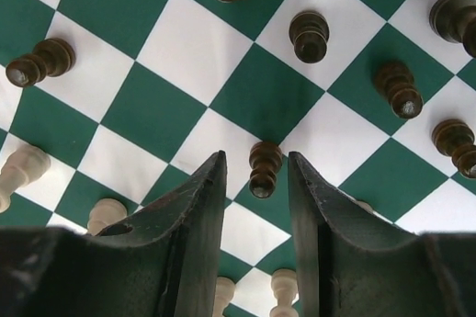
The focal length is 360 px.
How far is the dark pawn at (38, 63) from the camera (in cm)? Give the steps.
Actual span ≈ 2.8 cm
Opposite edges: (8, 79), (71, 48)
Span in pixels = sqrt((71 - 8)^2 + (79 - 48)^2) = 70 px
Distance from the camera = focal length * actual span / span in pixels = 360 * 2.8 / 70 = 14.4 cm
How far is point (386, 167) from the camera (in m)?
0.17
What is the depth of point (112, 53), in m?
0.15
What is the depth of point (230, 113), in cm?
16.2
